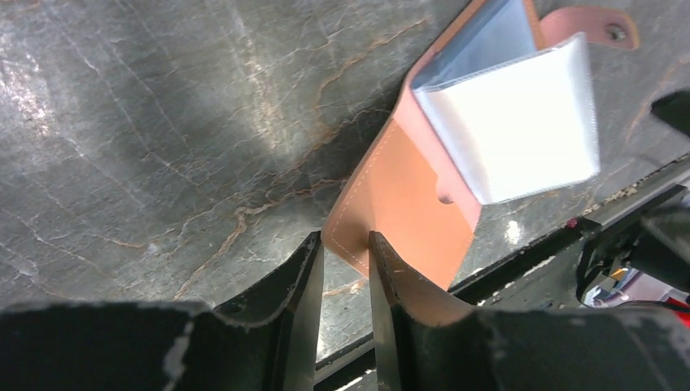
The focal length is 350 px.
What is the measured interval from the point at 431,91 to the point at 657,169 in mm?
363

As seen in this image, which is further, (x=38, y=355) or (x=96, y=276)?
(x=96, y=276)

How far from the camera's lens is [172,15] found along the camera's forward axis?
0.105 meters

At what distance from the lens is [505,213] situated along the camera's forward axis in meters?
0.247

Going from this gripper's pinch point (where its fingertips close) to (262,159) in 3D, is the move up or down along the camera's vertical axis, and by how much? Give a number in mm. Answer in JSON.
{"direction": "up", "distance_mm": 33}

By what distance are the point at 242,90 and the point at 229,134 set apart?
0.017 metres

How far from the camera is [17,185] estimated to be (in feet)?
0.335

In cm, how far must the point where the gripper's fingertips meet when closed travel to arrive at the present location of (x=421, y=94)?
7.1

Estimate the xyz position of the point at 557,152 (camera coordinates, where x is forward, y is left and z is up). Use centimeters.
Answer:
(16.9, -10.0, 2.2)

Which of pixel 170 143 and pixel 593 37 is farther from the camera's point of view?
pixel 593 37

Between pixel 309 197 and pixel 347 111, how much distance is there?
0.041 metres

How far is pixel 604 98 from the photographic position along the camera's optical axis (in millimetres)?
255

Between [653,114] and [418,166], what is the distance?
0.101 m

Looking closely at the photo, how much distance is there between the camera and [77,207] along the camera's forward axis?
11.2 centimetres

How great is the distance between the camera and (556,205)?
28.2 cm

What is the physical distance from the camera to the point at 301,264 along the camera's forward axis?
104 mm

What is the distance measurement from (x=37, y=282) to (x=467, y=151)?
18.0 centimetres

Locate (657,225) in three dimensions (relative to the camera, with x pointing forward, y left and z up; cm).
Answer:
(12.6, -11.1, -1.0)

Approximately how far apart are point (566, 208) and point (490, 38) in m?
0.198

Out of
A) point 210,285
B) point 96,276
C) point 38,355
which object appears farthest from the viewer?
point 210,285

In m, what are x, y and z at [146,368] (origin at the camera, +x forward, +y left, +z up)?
(0.030, 0.017, -0.015)

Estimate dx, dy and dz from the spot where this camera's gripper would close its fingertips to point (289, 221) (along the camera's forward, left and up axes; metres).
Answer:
(0.007, 0.025, 0.008)

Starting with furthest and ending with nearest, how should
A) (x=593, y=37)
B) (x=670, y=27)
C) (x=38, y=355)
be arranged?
(x=670, y=27) > (x=593, y=37) > (x=38, y=355)

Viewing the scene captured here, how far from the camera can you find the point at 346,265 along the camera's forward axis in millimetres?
186

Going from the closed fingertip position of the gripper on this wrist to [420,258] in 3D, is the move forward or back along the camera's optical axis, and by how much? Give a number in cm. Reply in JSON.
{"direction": "forward", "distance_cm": 3.0}

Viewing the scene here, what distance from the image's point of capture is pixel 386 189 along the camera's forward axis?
15.5 cm

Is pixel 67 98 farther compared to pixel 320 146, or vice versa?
pixel 320 146
